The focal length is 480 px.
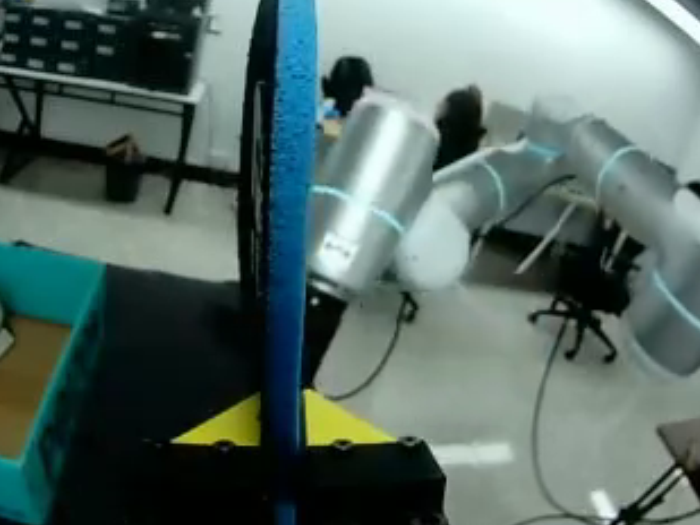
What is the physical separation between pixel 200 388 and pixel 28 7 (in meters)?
2.591

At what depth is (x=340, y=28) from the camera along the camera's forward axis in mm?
2804

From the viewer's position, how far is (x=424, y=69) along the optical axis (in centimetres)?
304.1

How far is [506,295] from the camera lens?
10.447 feet

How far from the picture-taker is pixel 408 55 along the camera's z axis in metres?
2.975

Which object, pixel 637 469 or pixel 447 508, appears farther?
pixel 637 469

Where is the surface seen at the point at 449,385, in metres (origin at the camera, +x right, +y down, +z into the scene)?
(0.479, 0.587, 2.192)

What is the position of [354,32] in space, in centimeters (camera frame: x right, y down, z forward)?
(5.8, -147.1, 283.3)

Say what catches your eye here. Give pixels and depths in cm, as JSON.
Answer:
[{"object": "insole", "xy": [284, 247], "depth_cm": 7.7}]

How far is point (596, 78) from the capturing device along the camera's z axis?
10.764 ft

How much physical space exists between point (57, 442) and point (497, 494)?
1.658m

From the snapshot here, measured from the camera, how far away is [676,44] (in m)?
3.243

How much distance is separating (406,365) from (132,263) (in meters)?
1.433

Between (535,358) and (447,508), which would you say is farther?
(535,358)

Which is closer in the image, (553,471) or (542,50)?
(553,471)

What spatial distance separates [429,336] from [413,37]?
6.287ft

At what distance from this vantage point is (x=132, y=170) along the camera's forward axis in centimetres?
266.5

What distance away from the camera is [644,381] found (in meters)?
2.691
